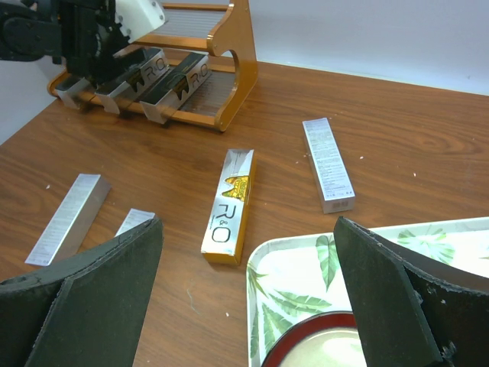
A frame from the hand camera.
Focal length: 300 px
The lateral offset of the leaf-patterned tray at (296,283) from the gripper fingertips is 0.06 meters to the right.
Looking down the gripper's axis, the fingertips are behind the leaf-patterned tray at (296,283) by 0.08 meters.
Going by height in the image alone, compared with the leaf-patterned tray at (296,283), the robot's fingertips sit higher.
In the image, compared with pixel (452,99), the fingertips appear lower.
